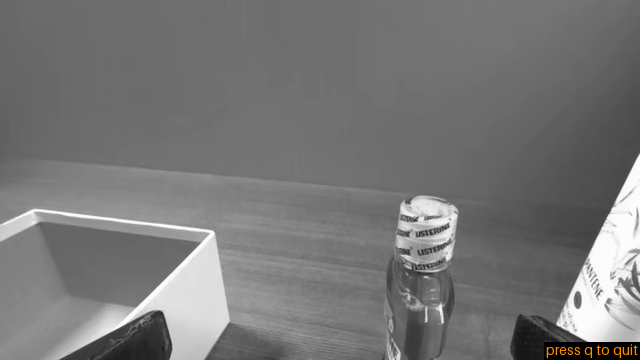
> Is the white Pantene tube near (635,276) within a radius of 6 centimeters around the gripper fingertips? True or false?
False.
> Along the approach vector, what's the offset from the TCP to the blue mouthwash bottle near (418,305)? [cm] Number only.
7.3
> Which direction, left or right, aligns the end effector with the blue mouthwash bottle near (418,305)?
right
